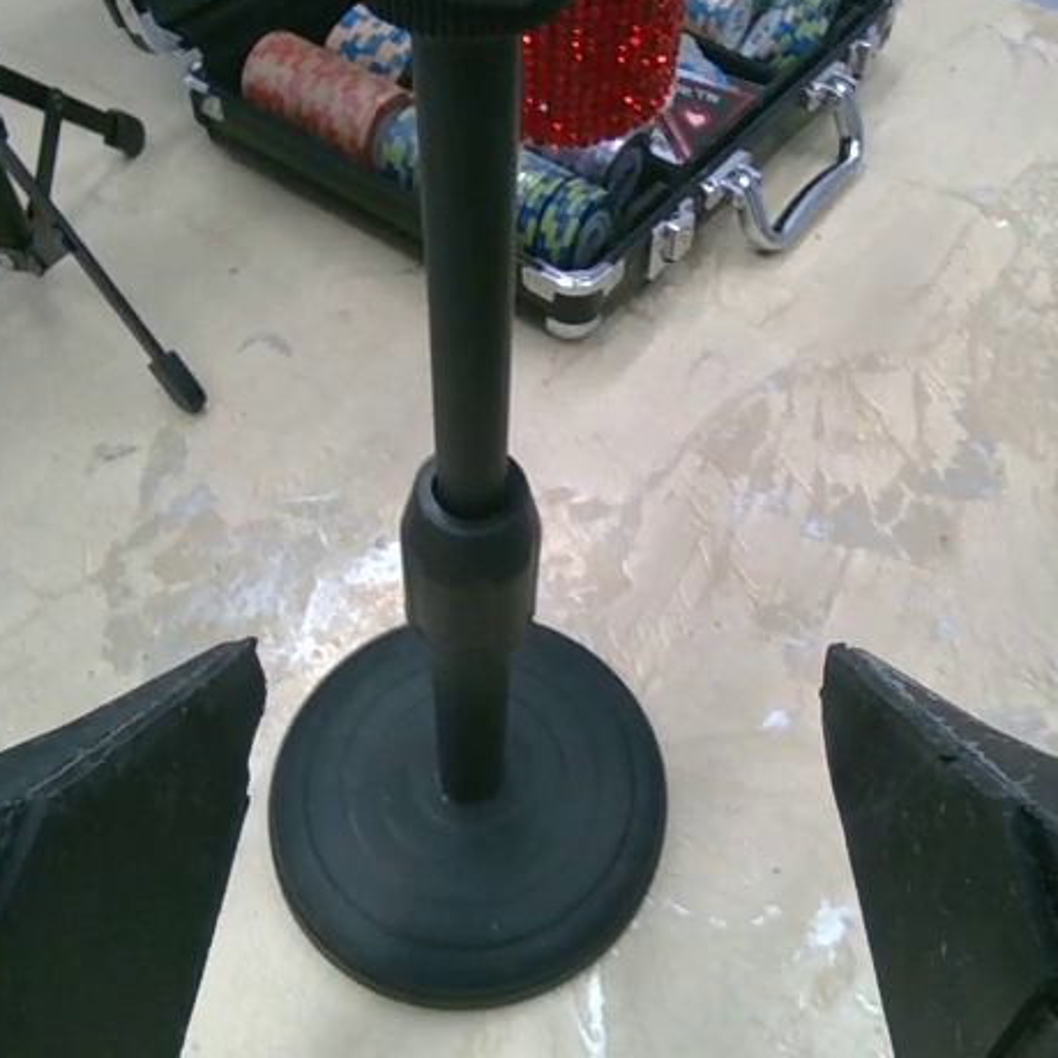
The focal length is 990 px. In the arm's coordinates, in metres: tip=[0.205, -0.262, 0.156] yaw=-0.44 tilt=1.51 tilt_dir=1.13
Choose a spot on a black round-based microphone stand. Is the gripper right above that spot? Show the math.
Black round-based microphone stand: pixel (466, 814)
Going straight down, the gripper lands at: (524, 924)
Error right in the picture ≈ -0.016 m
Error up in the picture ≈ 0.027 m
Picture right, in the arm's axes = (cos(yaw), sin(yaw)) = (cos(-0.44), sin(-0.44)) = (0.905, -0.426)
Picture up, in the arm's axes = (-sin(yaw), cos(yaw)) = (0.426, 0.905)
Move = error right × picture right + error up × picture up = -0.016 × (0.905, -0.426) + 0.027 × (0.426, 0.905) = (-0.003, 0.031) m
Target = tip + move = (0.205, -0.262) + (-0.003, 0.031) = (0.202, -0.231) m
Distance to move = √((-0.003)² + 0.031²) = 0.031 m
Lined up (within 0.02 m)? 0.031 ≥ 0.02, so no
